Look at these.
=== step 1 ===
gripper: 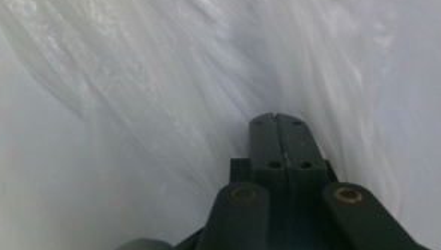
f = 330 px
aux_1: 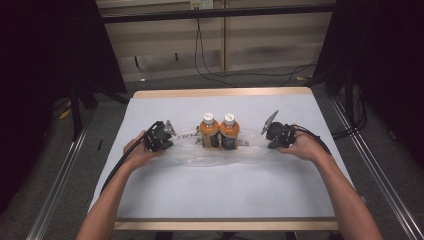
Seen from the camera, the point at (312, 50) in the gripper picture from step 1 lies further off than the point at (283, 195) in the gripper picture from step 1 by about 3 centimeters.
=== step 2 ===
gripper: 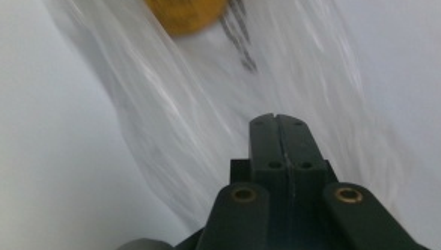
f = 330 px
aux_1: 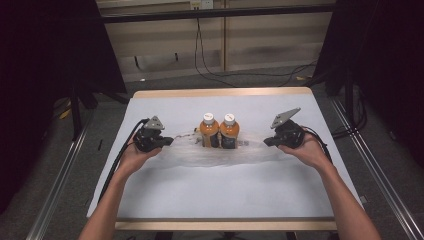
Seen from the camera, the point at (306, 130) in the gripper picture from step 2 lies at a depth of 10 centimeters.
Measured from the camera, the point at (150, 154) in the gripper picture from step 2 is 15 centimeters away.
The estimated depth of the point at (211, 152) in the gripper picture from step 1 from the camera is 12 centimeters.
